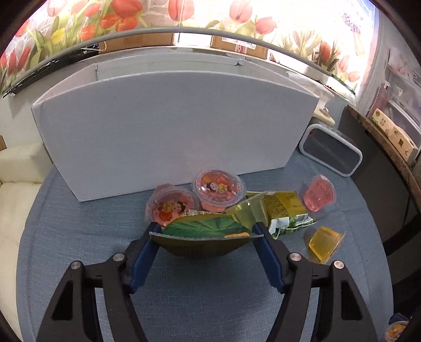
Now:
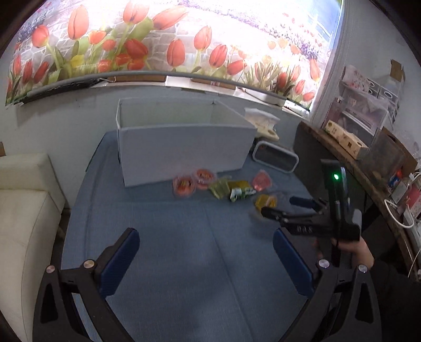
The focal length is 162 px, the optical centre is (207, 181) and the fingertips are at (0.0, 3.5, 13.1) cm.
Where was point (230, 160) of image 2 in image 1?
[267, 152]
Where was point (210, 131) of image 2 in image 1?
[233, 89]
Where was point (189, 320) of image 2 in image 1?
out of view
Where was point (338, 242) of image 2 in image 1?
out of view
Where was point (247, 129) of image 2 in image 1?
[300, 94]
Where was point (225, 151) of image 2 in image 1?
[261, 134]
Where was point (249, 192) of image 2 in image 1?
[302, 221]
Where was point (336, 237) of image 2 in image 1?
out of view
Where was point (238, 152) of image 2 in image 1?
[283, 137]
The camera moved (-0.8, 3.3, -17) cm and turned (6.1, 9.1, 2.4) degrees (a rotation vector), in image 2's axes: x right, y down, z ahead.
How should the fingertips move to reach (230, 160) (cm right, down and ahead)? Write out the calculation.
Same point in image 1: (267, 152)
Lens distortion: too large to triangulate
Depth ≈ 37.0 cm
Right of the camera = (x − centre x) × depth / focal length = (230 − 207) × 37.0 / 162 = 5.3 cm
Down from the camera = (y − centre y) × depth / focal length = (160 − 181) × 37.0 / 162 = -4.8 cm
From the fingertips = (right, down, depth) − fingertips = (5.3, -4.8, 37.0) − (0.0, 3.5, 13.1) = (5.3, -8.3, 23.9) cm
Would the fingertips close on that exact spot? no
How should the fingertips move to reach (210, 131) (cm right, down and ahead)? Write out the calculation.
Same point in image 1: (233, 89)
Lens distortion: too large to triangulate
Depth ≈ 28.7 cm
Right of the camera ≈ 0.5 cm
Down from the camera ≈ -9.3 cm
From the fingertips = (right, down, depth) − fingertips = (0.5, -9.3, 28.7) − (0.0, 3.5, 13.1) = (0.5, -12.8, 15.6) cm
Would the fingertips close on that exact spot? no
